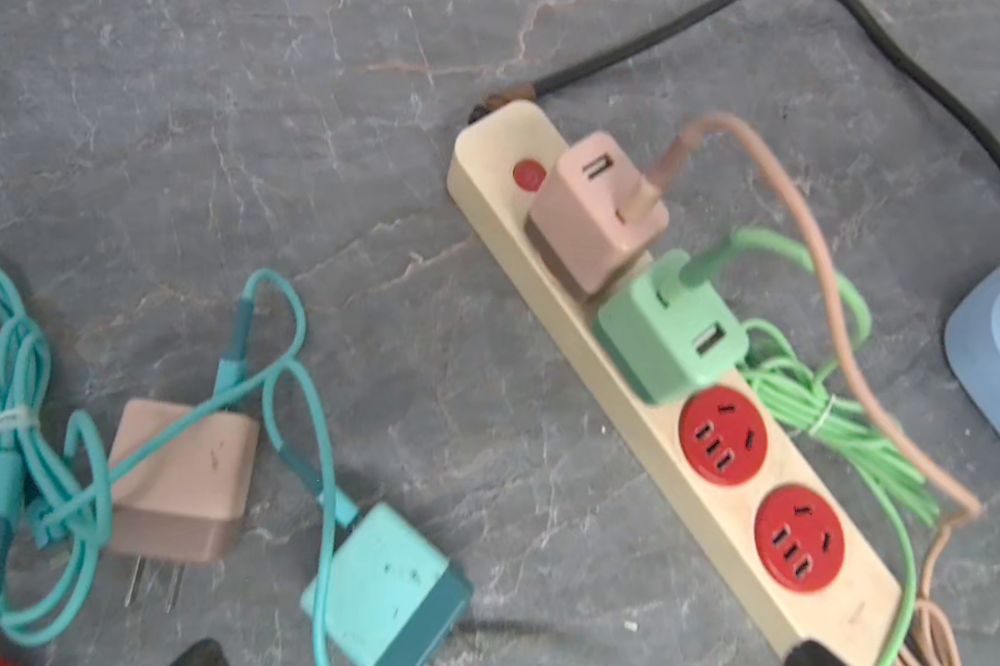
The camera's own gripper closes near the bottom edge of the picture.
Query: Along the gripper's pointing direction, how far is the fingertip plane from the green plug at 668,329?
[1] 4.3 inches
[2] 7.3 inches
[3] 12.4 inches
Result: [1] 4.3 inches
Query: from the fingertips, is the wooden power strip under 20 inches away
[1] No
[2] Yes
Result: [2] Yes
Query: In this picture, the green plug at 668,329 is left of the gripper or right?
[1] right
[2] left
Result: [1] right
